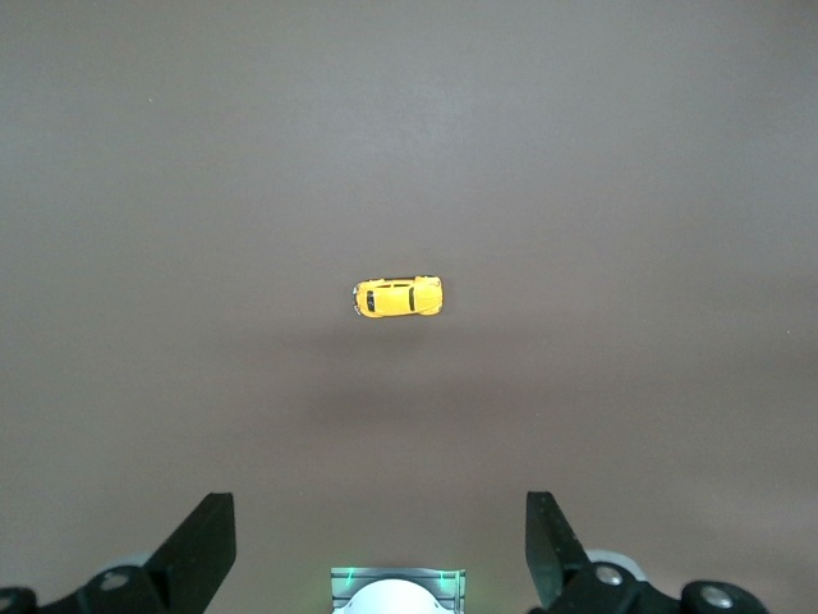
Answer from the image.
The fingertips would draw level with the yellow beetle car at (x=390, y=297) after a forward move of 17.2 in.
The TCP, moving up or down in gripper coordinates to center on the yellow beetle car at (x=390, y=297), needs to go 1.7 in up.
